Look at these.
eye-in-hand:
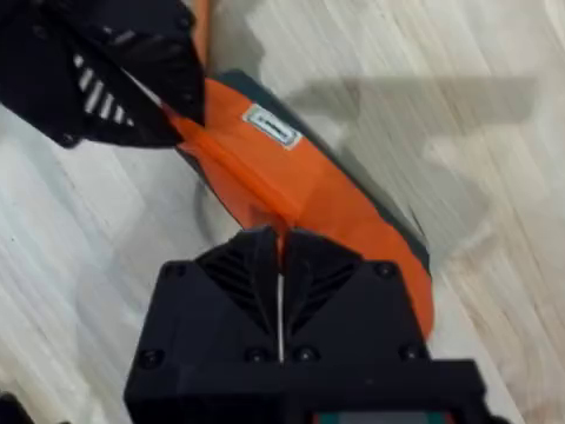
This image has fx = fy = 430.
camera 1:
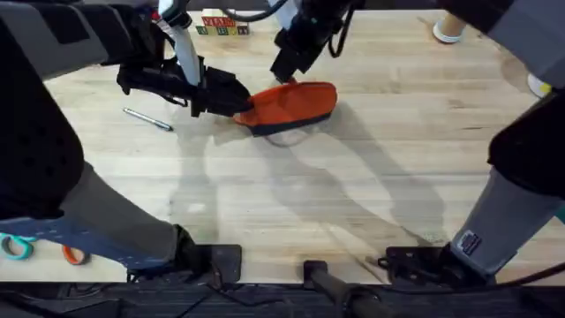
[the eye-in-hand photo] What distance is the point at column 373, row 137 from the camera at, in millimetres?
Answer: The point at column 373, row 137 sits about 318 mm away.
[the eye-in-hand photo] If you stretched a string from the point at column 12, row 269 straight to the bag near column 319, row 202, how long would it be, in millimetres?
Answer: About 302 mm.
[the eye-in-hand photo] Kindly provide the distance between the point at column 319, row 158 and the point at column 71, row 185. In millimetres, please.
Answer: 219 mm
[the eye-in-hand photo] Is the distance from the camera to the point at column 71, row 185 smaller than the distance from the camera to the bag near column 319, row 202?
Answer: No
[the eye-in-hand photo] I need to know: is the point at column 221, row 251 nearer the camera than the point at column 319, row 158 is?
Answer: Yes
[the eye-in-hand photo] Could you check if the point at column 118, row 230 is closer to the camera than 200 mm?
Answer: No
